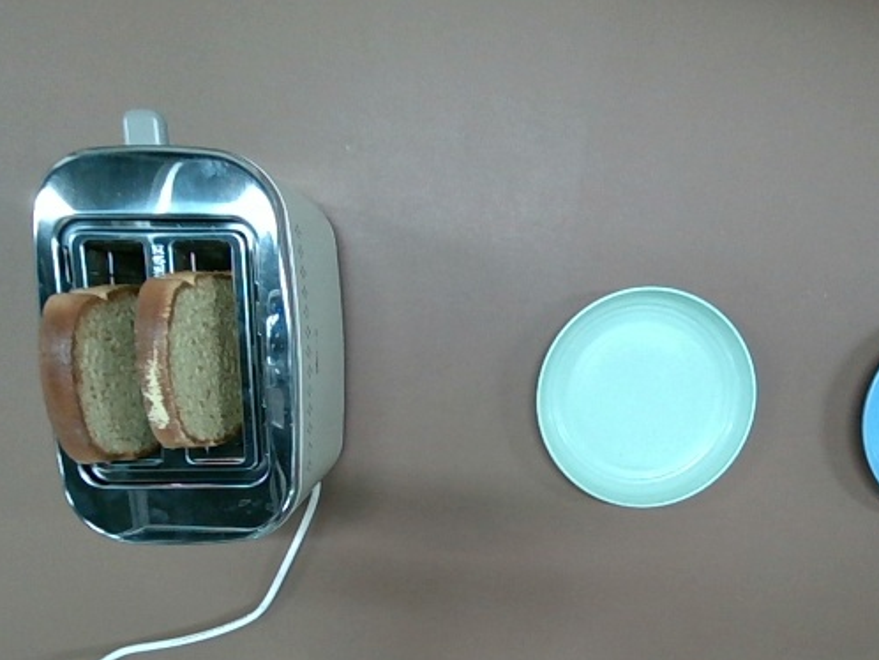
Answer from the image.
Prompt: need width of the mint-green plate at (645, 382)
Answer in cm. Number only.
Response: 19.8

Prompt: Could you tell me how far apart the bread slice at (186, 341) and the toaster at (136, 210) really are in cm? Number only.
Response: 8.7

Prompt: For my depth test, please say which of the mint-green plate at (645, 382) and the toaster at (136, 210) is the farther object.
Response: mint-green plate

